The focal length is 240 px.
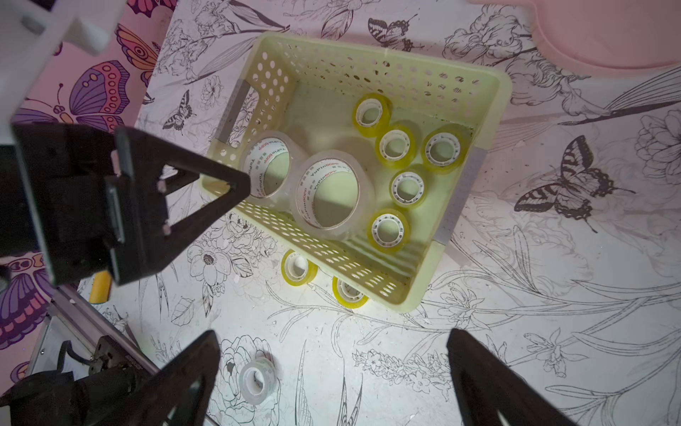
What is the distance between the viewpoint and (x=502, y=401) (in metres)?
0.067

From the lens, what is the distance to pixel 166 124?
1.594ft

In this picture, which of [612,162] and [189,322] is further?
[189,322]

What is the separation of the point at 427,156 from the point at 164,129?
507 millimetres

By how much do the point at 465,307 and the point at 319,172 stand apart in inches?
8.75

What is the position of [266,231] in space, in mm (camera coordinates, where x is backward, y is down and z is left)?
(-261, 22, 74)

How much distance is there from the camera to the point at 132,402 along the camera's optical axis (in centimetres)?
6.3

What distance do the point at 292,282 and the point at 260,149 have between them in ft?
0.590

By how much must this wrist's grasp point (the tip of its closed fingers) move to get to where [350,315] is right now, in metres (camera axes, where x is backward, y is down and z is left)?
(-0.201, 0.071, -0.020)

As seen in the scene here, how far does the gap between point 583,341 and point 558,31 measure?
29.4 centimetres

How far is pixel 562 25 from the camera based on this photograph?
258mm

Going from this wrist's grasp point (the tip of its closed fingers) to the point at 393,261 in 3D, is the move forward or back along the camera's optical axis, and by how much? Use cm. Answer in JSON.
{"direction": "forward", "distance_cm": 18.9}

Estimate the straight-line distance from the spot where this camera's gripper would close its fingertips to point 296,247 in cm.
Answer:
15.5

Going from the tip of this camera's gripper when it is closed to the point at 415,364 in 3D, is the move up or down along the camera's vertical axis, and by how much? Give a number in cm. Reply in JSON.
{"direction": "down", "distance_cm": 10.7}

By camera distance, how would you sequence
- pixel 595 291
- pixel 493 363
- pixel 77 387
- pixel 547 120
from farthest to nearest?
pixel 77 387 > pixel 547 120 > pixel 595 291 > pixel 493 363

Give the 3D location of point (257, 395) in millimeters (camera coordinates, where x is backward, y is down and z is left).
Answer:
(-306, 222, 98)

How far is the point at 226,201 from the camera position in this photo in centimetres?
15.6

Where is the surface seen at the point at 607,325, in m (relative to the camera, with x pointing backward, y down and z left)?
(-0.212, 0.096, -0.243)

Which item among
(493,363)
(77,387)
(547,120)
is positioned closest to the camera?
(493,363)

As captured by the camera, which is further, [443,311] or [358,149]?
[358,149]

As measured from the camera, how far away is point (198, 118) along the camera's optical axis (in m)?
0.453

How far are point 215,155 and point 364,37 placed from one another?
0.263m

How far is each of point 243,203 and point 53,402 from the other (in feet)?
1.060

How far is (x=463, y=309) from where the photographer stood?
25.4cm

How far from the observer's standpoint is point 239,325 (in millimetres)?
351

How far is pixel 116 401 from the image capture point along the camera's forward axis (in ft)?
1.191
